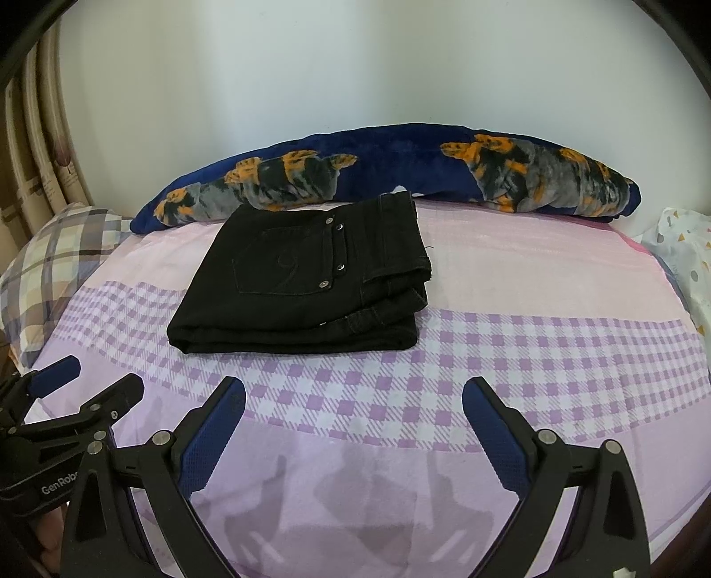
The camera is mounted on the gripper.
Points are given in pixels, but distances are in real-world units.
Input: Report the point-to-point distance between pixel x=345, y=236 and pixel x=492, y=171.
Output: approximately 26.9 centimetres
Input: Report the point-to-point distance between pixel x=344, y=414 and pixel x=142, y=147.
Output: approximately 83.8 centimetres
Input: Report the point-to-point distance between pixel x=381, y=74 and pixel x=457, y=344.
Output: approximately 48.9 centimetres
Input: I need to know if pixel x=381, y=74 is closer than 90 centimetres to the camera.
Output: yes
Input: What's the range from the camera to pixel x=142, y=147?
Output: approximately 50.3 centimetres
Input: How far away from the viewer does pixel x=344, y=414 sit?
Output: approximately 18.8 centimetres
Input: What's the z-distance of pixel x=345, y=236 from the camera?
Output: approximately 28.9 centimetres
